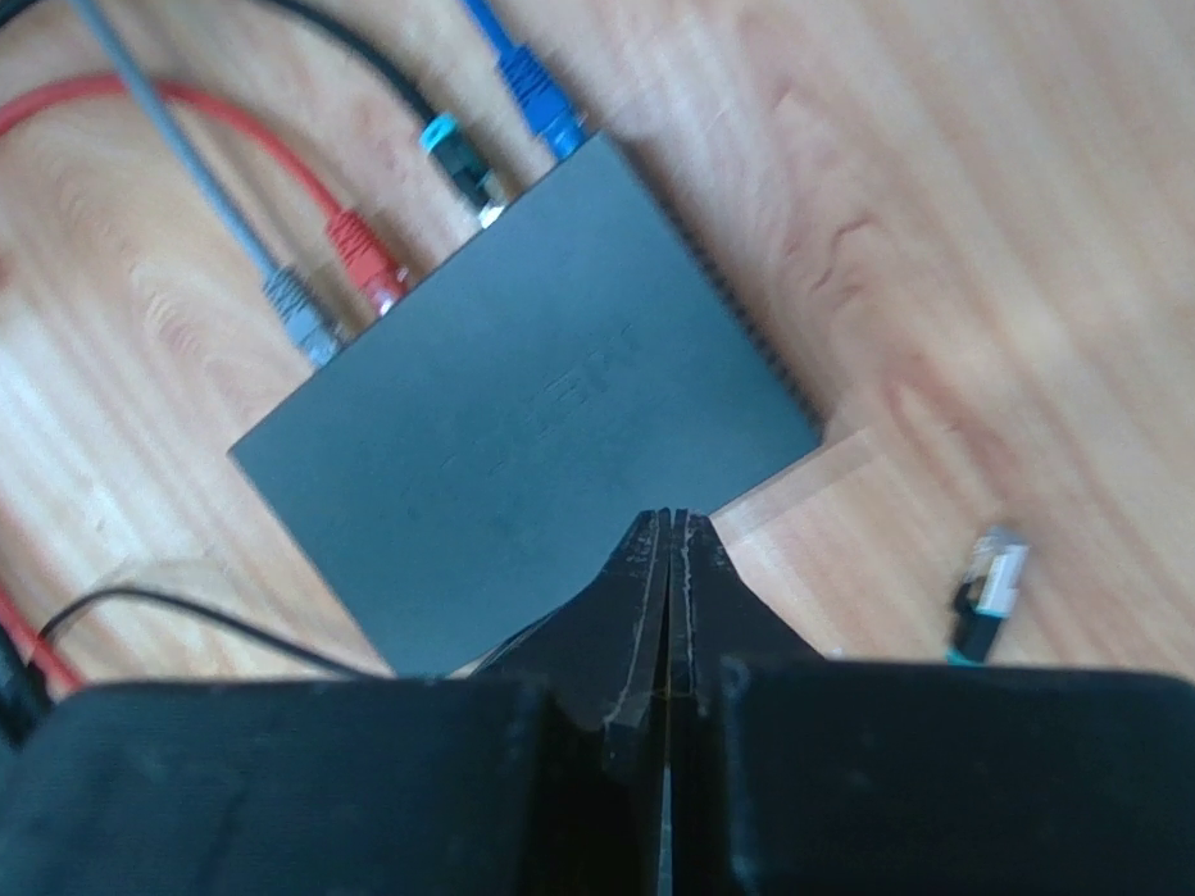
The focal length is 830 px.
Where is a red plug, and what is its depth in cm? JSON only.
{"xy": [376, 272], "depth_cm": 24.4}
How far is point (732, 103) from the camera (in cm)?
22.5
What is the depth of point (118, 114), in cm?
26.9
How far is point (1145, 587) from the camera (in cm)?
23.2
